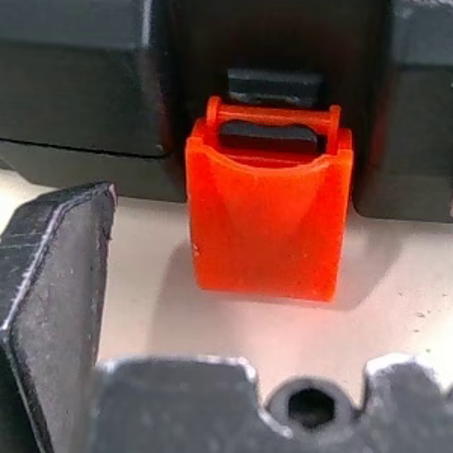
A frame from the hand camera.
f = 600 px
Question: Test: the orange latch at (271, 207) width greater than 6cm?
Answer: no

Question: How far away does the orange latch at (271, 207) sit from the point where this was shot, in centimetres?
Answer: The depth is 10.5cm.

